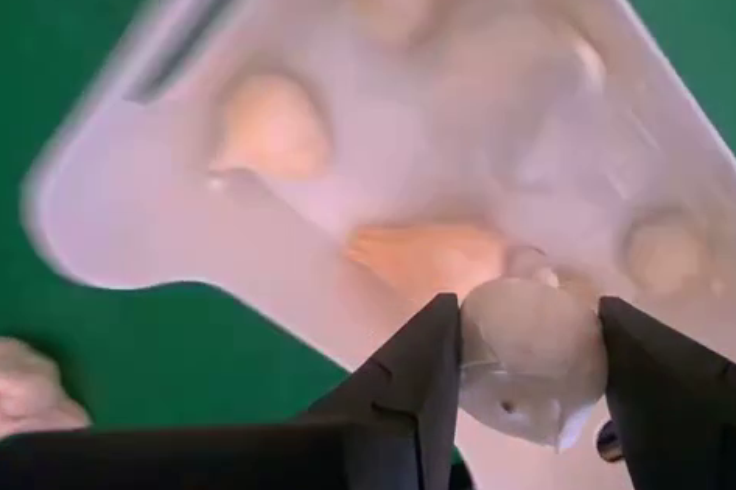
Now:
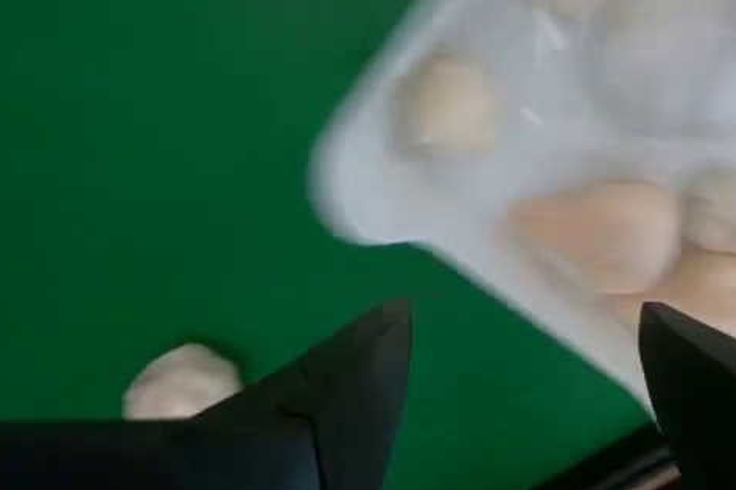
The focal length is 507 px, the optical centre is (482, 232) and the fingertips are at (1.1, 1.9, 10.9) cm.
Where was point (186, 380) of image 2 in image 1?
out of view
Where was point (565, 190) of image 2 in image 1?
[401, 220]
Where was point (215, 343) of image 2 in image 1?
[35, 338]
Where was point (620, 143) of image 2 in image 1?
[458, 180]
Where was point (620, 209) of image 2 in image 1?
[449, 249]
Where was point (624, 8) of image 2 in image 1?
[444, 47]
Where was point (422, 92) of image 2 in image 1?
[234, 102]
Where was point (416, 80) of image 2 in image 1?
[233, 85]
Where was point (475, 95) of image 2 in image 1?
[291, 116]
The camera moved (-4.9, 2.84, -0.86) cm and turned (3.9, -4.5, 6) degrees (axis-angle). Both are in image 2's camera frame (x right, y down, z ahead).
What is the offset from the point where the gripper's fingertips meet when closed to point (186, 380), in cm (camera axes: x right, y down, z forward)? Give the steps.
In image 1: out of view, so can't triangulate
Depth by eye ≈ 22.7 cm
Right of the camera ≈ -13.4 cm
Down from the camera ≈ 6.7 cm
From the fingertips = (right, down, depth) - fingertips = (-13.4, 6.7, 22.7) - (1.1, 1.9, 10.9) = (-14.5, 4.8, 11.8) cm
Between the fingers? no
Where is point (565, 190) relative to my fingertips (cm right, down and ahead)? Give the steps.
In image 1: (401, 220)
Lens distortion: small
Corrected for the turn = (401, 220) rotated by (-3.9, 4.5, -6) degrees = (442, 261)
Shift in x = 442 - 565 = -123 px
Pixels from centre = 442 - 482 = -40 px
Depth = (focal length * move right - pixels from centre * move ahead) / shift = (507 * (-4.9) - (-40) * (-0.86)) / (-123) = (-2484.3 - 34.4) / (-123) = -2518.7 / (-123) = 20.5 cm
Right of the camera = (x - centre x) * depth / focal length = (565 - 482) * 20.5 / 507 = 3.4 cm
Down from the camera = (y - centre y) * depth / focal length = (190 - 232) * 20.5 / 507 = -1.7 cm
From the fingertips = (right, down, depth) - fingertips = (3.4, -1.7, 20.5) - (1.1, 1.9, 10.9) = (2.3, -3.6, 9.6) cm
Between the fingers? no
